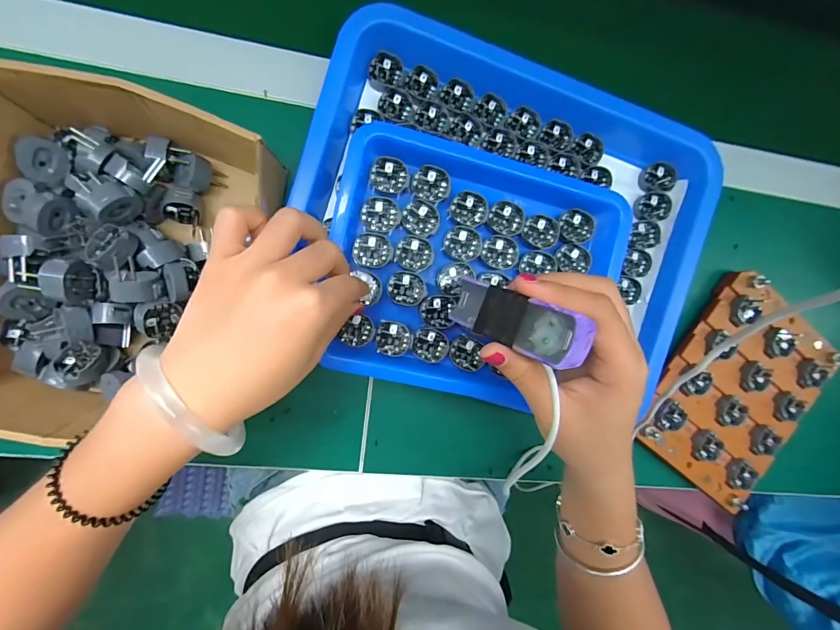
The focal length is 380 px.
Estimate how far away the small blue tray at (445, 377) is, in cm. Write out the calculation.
Edge pixels: (335, 206), (617, 277)
Physical size ≈ 21.9 cm
Size in the image = sqrt((617 - 335)^2 + (277 - 206)^2) = 291 px
Distance = focal length * physical size / size in the image = 380 * 21.9 / 291 = 28.6 cm
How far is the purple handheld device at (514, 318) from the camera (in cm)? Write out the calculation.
Edge pixels: (456, 303), (590, 350)
Physical size ≈ 7.4 cm
Size in the image = sqrt((590 - 456)^2 + (350 - 303)^2) = 142 px
Distance = focal length * physical size / size in the image = 380 * 7.4 / 142 = 19.8 cm
